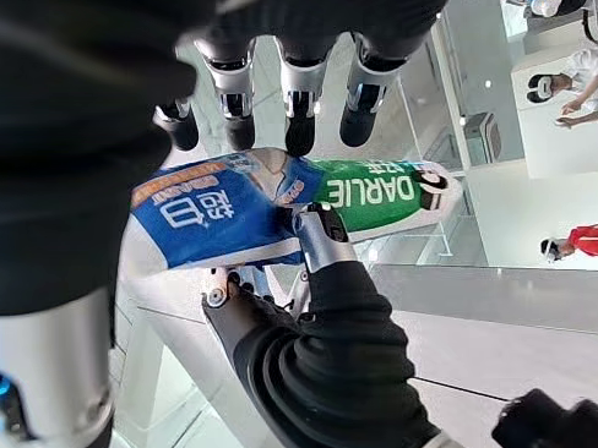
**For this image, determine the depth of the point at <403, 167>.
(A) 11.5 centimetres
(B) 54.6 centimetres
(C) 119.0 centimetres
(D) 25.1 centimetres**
D

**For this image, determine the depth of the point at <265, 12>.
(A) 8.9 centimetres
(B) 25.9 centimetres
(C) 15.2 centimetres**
A

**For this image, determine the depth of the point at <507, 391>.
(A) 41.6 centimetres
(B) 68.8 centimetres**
B

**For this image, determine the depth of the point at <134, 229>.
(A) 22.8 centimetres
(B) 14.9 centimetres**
B

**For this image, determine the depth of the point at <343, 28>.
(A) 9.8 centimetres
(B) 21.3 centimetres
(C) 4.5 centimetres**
A

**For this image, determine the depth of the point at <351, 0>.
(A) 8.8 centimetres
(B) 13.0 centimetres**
A

